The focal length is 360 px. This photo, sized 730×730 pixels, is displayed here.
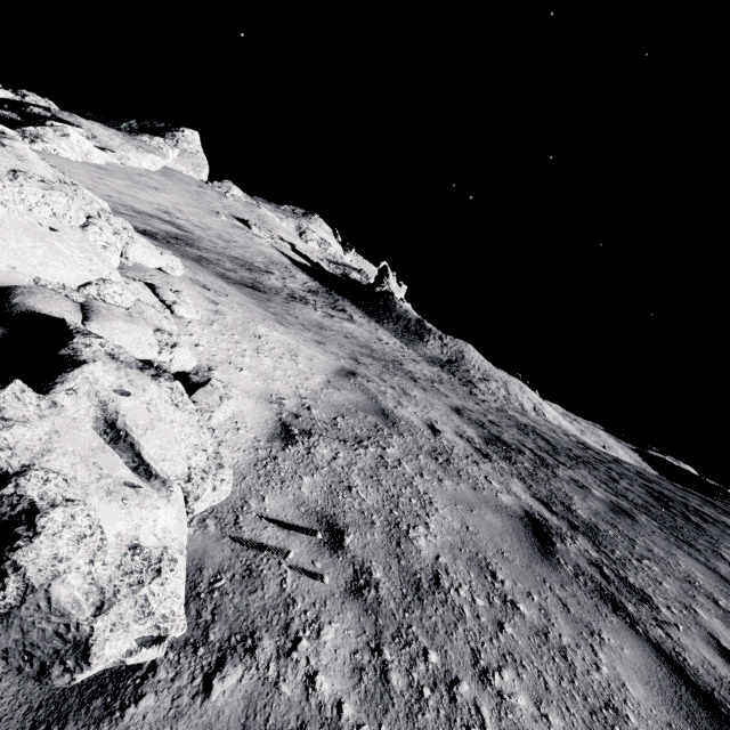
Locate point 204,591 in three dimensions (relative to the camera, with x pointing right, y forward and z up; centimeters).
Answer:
(-80, 183, -114)

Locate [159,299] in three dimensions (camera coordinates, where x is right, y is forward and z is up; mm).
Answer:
(-2199, 3898, 701)

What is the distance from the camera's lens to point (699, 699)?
271cm

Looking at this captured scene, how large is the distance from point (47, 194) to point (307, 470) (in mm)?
2911

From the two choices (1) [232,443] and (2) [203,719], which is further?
(1) [232,443]

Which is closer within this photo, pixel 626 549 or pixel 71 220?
pixel 71 220

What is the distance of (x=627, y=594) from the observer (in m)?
3.79

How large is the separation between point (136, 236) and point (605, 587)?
20.4 feet

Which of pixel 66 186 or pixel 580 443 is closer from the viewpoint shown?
pixel 66 186

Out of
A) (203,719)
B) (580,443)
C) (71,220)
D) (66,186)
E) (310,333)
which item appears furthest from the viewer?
(580,443)

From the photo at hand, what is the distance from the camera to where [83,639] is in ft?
4.31

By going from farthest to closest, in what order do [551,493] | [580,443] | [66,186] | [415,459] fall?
[580,443] → [551,493] → [415,459] → [66,186]

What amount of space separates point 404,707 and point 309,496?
1465 mm

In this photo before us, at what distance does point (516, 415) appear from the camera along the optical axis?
17.6 m

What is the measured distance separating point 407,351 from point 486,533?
1952 cm

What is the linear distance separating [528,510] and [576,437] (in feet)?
67.4

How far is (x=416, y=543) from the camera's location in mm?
2975

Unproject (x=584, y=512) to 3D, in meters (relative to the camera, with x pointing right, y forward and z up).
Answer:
(3.53, 5.86, -2.37)

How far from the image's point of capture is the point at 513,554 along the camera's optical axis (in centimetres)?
348

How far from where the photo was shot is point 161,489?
185 cm

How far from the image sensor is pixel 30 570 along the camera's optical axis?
1.29 metres

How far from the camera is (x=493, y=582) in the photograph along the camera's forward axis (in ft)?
9.65

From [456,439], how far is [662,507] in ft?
21.6
